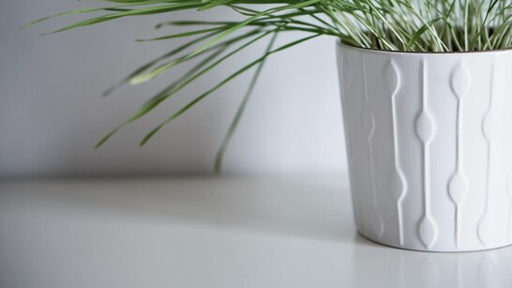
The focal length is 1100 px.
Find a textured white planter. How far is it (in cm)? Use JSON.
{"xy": [444, 144], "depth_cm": 70.6}
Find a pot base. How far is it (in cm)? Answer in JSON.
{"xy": [441, 250], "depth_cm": 73.2}
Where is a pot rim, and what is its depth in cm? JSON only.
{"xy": [447, 53], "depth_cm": 69.0}
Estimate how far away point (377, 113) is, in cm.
71.9
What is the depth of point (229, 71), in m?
0.917
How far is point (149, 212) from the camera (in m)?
0.838
